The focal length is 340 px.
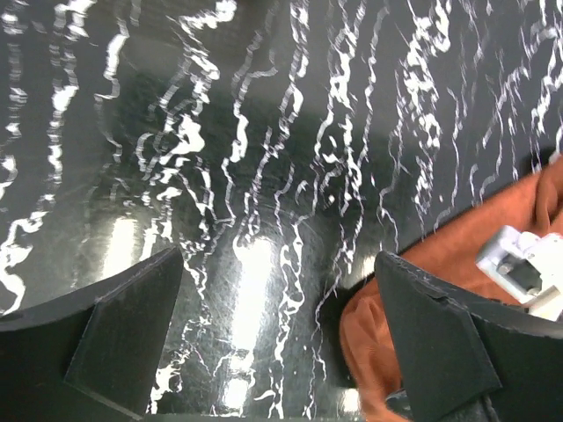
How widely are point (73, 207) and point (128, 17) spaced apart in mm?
203

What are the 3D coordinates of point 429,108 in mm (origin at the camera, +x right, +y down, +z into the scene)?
(192, -138, 445)

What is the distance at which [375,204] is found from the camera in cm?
42.1

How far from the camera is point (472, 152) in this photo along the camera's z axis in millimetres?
462

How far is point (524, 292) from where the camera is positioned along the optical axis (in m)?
0.203

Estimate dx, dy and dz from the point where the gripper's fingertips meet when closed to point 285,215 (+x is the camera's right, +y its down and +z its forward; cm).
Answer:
(0.5, -1.8, 24.1)

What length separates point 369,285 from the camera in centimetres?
40.3

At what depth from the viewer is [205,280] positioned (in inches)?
14.41

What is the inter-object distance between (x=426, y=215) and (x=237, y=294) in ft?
0.849

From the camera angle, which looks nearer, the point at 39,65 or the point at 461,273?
the point at 39,65

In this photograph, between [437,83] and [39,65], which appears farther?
[437,83]

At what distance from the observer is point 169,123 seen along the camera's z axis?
359 millimetres

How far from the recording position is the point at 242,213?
37.8 cm

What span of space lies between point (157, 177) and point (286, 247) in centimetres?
15.8

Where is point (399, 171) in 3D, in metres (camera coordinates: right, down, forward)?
(0.147, -0.053, 0.431)

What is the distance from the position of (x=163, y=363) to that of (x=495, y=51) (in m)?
0.585

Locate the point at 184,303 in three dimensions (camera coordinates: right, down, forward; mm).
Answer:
(-104, 94, 360)

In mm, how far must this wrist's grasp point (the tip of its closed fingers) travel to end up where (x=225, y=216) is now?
232

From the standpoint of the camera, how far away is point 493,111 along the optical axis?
47.3cm

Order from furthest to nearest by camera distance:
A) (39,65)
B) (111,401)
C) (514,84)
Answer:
1. (514,84)
2. (39,65)
3. (111,401)

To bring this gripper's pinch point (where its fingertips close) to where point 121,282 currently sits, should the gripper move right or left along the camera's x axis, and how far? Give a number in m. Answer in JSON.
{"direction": "left", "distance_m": 0.045}

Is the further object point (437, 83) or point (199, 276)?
point (437, 83)

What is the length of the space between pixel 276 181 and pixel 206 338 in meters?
0.187

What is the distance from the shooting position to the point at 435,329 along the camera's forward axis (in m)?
0.091

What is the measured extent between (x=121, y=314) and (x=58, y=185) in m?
0.299

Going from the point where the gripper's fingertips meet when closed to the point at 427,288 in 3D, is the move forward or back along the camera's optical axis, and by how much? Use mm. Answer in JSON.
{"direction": "back", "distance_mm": 50}

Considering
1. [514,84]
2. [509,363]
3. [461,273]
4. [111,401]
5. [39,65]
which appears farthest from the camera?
[514,84]
